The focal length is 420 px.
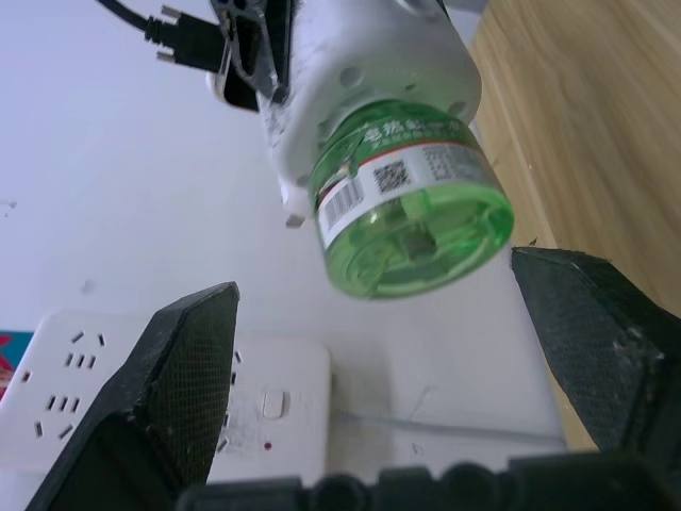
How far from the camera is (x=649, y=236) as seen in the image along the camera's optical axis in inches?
9.49

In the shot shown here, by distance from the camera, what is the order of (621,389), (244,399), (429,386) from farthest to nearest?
(429,386) → (244,399) → (621,389)

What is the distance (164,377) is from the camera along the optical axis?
0.215 ft

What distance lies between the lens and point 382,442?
33.4 cm

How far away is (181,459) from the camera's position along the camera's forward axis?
2.70 inches

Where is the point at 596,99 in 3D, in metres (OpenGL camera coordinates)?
(0.186, 0.115, -0.304)

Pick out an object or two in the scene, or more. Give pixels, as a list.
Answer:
- green bottle [410, 218]

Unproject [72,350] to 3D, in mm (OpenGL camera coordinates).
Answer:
(-176, -62, -267)

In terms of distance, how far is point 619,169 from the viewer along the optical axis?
0.27m

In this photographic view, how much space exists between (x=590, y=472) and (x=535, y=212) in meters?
0.33

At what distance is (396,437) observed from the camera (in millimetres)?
338

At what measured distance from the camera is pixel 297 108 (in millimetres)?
114

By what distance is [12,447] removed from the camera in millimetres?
234

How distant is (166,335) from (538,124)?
38.3 cm

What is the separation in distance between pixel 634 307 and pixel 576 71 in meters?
0.34

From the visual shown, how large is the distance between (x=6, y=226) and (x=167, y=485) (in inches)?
16.11

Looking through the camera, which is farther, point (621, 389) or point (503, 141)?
point (503, 141)

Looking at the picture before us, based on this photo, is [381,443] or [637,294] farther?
[381,443]
